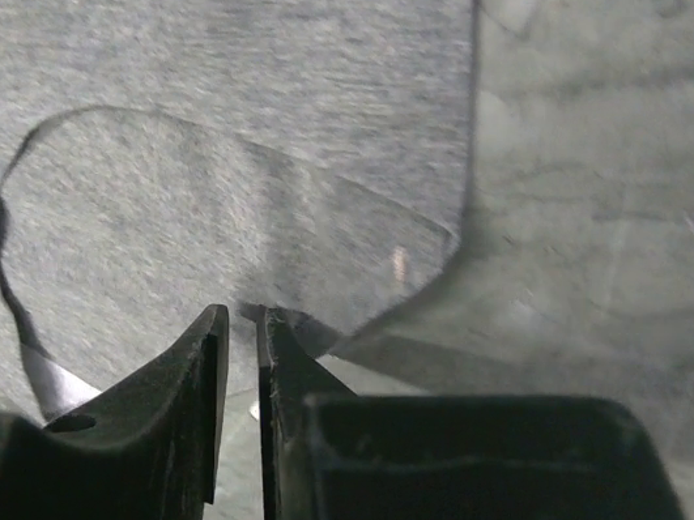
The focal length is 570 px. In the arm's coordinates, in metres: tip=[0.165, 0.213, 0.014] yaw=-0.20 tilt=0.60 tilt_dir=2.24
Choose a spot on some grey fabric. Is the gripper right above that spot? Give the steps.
Grey fabric: pixel (254, 180)
Spot straight below the gripper: (253, 309)
Offset right in the image: about 0.002 m
Offset up in the image: about 0.037 m
Image right, in the arm's axes = (cos(yaw), sin(yaw)) = (cos(-0.20), sin(-0.20)) = (0.980, -0.199)
Image up, in the arm's axes = (-sin(yaw), cos(yaw)) = (0.199, 0.980)
Move = offset right * image right + offset up * image up = 0.002 * (0.980, -0.199) + 0.037 * (0.199, 0.980) = (0.009, 0.036) m
New position = tip + move = (0.165, 0.213) + (0.009, 0.036) = (0.174, 0.249) m
Distance to move = sqrt(0.009^2 + 0.036^2) = 0.037 m
Lined up (within 0.02 m)? 0.037 >= 0.02, so no
